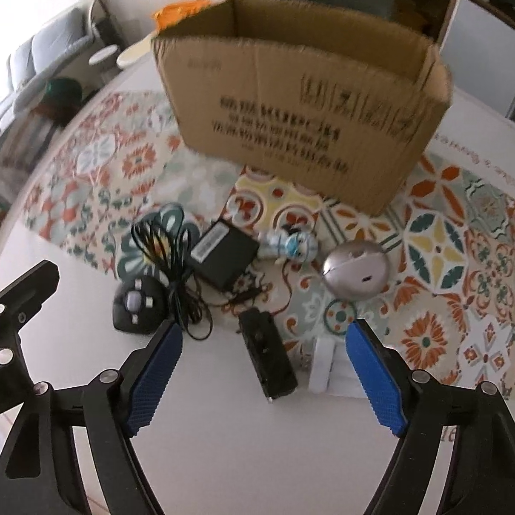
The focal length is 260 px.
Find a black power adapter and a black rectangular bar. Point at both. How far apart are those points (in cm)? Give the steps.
Black power adapter: at (224, 255), depth ≈ 20.8 cm
Black rectangular bar: at (267, 358), depth ≈ 18.3 cm
Gap across the image ≈ 8.3 cm
Depth gap = 20.8 − 18.3 = 2.5 cm
Straight-line distance = √(gap across the image² + depth gap²) = √(8.3² + 2.5²) = 8.7 cm
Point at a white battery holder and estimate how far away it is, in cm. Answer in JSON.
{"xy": [329, 365], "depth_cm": 18.7}
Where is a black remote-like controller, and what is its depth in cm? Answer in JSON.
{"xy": [138, 304], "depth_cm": 19.8}
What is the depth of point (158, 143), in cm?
30.0
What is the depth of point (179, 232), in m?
0.250
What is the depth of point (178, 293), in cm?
20.6
